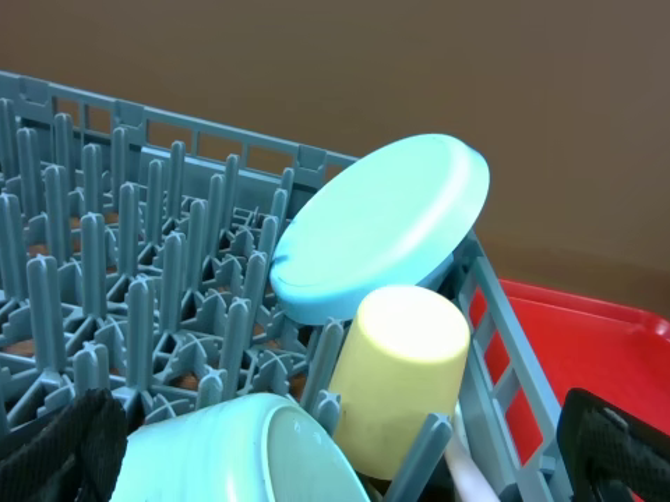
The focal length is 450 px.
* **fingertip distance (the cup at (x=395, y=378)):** 131 millimeters.
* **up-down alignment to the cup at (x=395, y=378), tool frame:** Down 81 millimeters.
